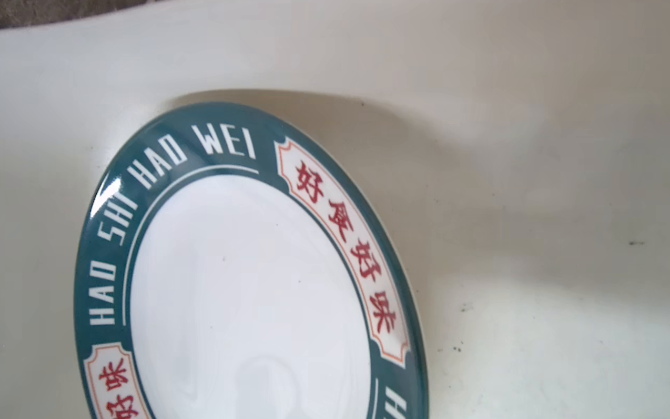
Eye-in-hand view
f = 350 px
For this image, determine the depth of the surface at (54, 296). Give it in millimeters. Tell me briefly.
Around 211mm.

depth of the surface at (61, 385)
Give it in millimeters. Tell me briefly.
Estimated at 217mm.

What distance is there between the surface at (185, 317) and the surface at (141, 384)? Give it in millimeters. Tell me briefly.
It comes to 49mm.

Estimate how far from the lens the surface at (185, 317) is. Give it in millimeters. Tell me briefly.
I'd estimate 187mm.

